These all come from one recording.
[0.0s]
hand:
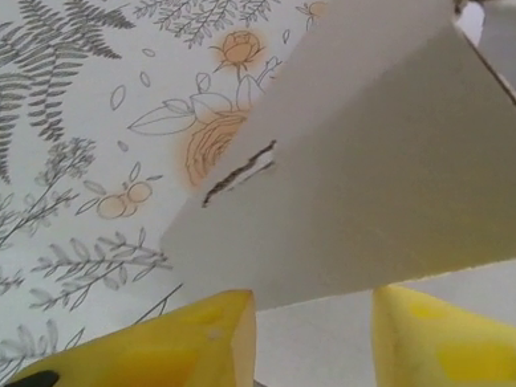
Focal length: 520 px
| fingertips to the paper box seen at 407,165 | 40 mm |
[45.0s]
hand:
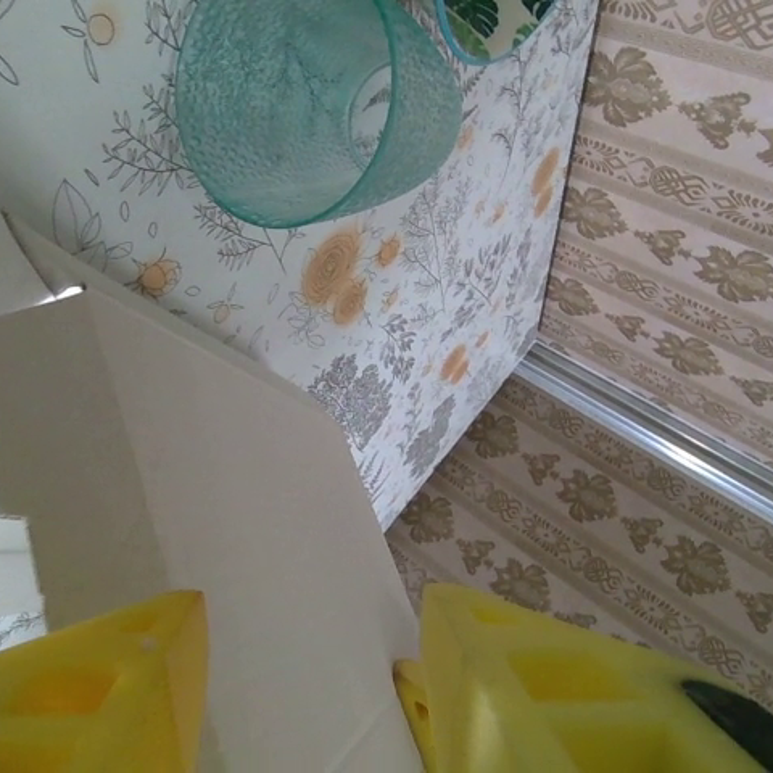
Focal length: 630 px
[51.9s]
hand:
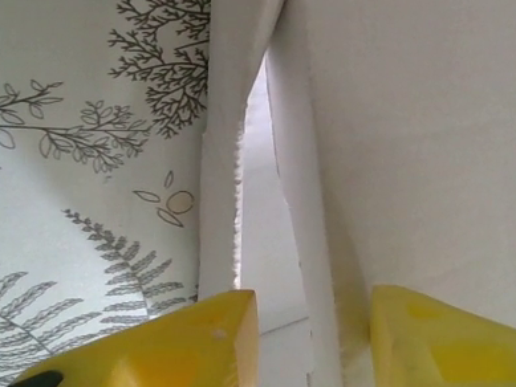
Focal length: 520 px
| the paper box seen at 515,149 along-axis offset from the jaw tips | 35 mm |
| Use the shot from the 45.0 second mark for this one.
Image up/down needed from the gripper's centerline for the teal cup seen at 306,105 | Up |
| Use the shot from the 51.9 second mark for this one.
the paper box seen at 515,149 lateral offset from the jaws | 46 mm right |
